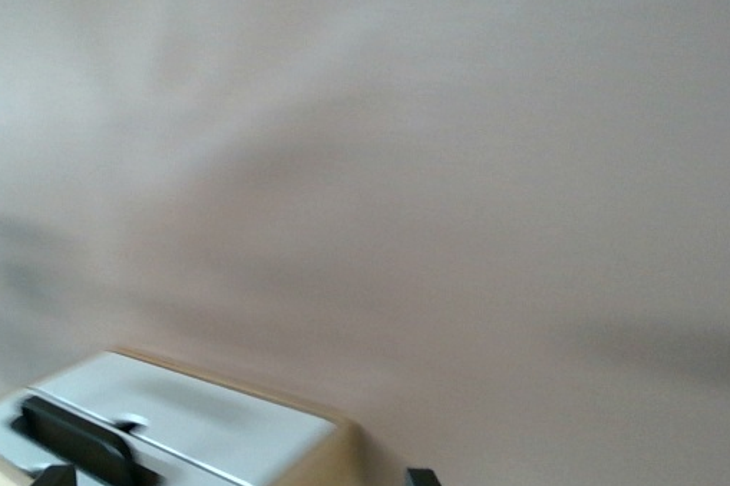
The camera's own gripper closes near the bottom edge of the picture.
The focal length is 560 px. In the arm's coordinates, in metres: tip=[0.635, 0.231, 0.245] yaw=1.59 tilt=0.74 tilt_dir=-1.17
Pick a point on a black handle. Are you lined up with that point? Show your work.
Black handle: at (83, 443)
Where the gripper would land, going straight down: (519, 262)
Offset right in the image ≈ -0.250 m
Offset up in the image ≈ -0.157 m
Image right, in the arm's axes = (cos(yaw), sin(yaw)) = (cos(1.59), sin(1.59)) = (-0.019, 1.000)
Image up, in the arm's axes = (-sin(yaw), cos(yaw)) = (-1.000, -0.019)
Move = offset right × image right + offset up × image up = -0.250 × (-0.019, 1.000) + (-0.157) × (-1.000, -0.019) = (0.162, -0.247) m
Goal = tip + move = (0.635, 0.231) + (0.162, -0.247) = (0.797, -0.016) m
Length of the move = √(0.162² + (-0.247)²) = 0.295 m
Lined up (within 0.02 m)? 0.295 ≥ 0.02, so no
